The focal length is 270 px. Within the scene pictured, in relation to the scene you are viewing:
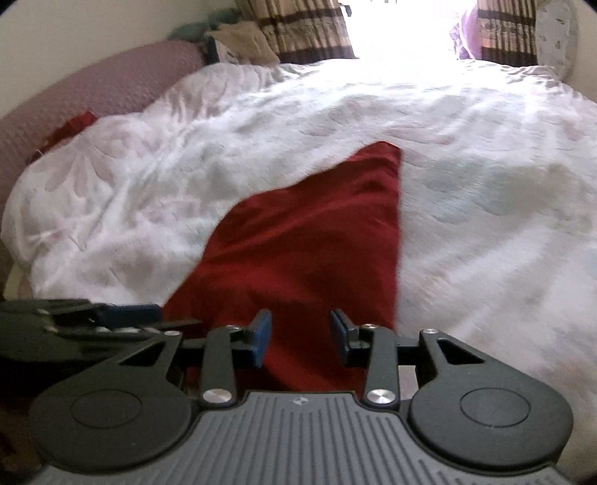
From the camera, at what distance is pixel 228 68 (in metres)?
1.163

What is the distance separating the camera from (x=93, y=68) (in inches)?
33.00

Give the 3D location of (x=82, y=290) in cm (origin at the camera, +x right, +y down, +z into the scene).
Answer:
(-30.2, 5.6, 29.8)

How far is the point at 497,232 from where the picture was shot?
23.5 centimetres

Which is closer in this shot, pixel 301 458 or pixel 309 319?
pixel 301 458

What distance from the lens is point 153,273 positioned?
0.325 meters

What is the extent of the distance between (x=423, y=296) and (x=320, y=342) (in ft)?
0.323

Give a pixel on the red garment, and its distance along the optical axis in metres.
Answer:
(317,243), 0.228 metres

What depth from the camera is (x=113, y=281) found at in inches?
12.69

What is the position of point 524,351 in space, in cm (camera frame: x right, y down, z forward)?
(14.9, 6.7, 13.2)

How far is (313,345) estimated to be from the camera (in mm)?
161

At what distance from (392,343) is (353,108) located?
61.5 cm

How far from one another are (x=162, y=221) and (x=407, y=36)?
267.1 cm

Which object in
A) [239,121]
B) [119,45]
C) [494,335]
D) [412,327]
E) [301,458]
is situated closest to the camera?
[301,458]

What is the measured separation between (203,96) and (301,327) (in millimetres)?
1159

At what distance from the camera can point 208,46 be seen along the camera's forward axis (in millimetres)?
1340

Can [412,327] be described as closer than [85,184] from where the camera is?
Yes

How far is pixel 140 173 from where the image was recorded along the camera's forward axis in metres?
0.628
